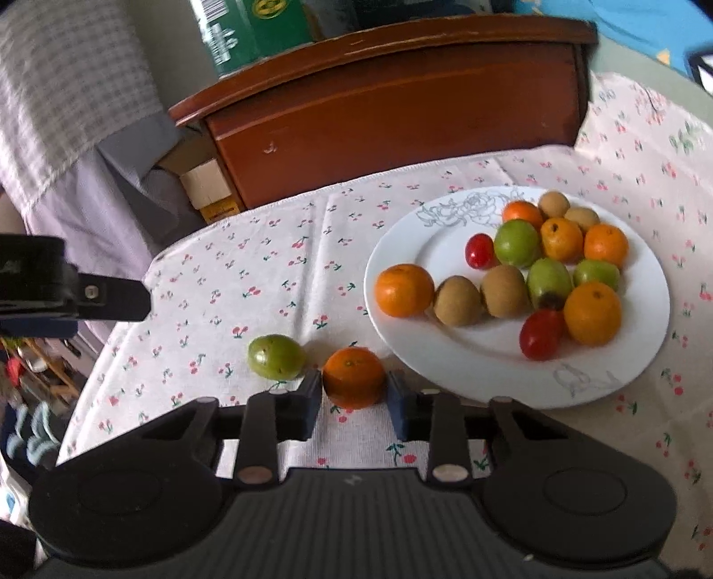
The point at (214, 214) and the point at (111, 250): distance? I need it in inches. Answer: 7.9 inches.
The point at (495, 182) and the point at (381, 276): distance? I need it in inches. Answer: 7.6 inches.
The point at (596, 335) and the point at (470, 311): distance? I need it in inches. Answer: 2.7 inches.
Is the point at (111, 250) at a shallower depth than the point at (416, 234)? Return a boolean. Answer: False
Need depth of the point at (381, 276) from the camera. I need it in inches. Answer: 7.1 inches.
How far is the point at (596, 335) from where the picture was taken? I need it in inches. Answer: 5.0 inches.
